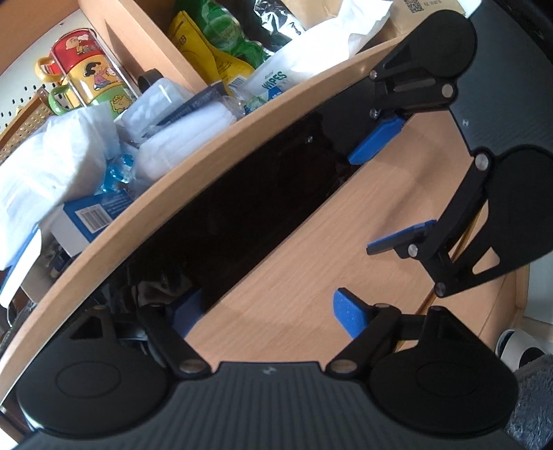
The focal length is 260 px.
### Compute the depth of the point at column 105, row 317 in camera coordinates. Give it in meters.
~0.080 meters

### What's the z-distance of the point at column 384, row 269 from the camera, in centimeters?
~18.6 centimeters

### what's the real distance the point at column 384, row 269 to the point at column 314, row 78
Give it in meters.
~0.147 meters

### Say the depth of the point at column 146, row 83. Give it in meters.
~0.245 meters

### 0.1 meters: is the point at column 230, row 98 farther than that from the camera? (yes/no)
yes

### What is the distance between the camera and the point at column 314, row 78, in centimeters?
~12.4 centimeters

